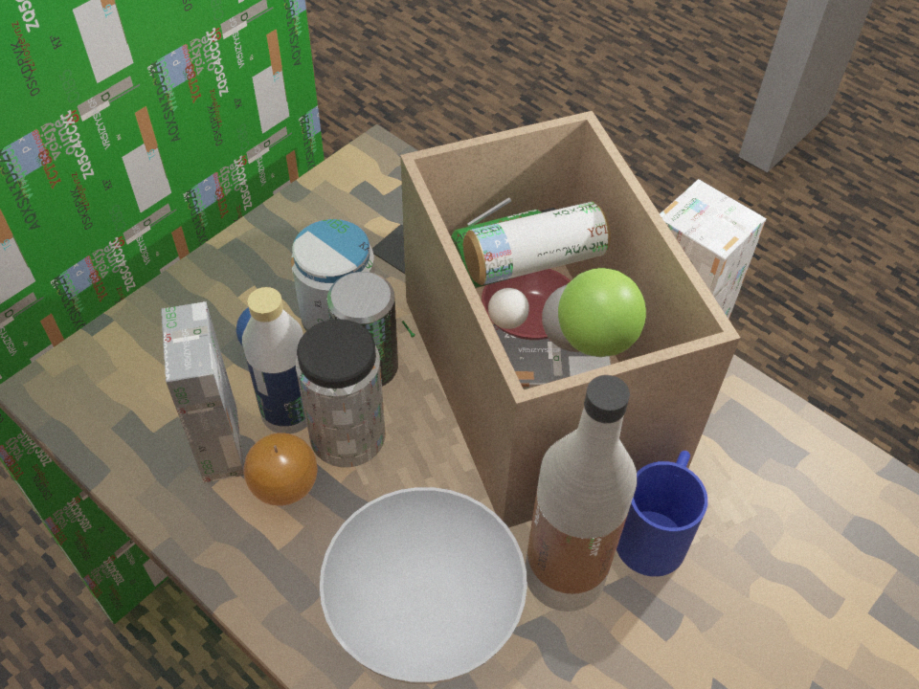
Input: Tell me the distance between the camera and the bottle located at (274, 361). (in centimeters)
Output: 93.2 cm.
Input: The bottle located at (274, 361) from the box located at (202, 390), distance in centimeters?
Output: 7.9 cm.
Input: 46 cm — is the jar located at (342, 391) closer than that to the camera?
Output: Nope.
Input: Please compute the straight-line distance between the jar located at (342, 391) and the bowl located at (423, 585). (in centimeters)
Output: 19.6 cm.
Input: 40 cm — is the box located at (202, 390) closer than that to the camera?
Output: Nope.
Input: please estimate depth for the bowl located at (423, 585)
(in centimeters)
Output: 93.4 cm.
